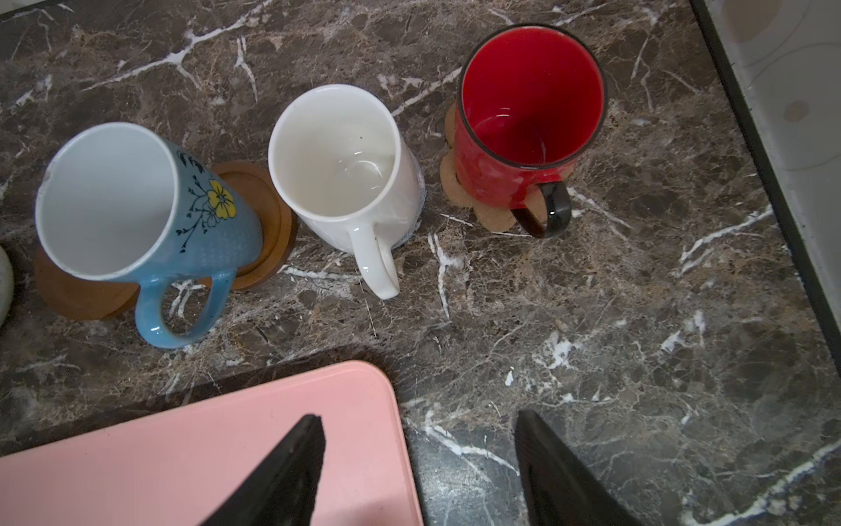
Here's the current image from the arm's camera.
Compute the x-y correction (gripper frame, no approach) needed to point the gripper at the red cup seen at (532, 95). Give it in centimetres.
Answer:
Move 8.7cm right and 9.1cm up.
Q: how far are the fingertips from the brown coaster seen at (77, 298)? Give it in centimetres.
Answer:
I estimate 34.6cm.
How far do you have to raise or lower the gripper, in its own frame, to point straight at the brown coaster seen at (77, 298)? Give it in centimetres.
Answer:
It's 5.8cm down.
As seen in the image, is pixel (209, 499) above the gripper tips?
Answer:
No.
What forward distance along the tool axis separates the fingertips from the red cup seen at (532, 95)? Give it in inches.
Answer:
Approx. 7.4in.
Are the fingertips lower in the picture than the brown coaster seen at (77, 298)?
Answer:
Yes.
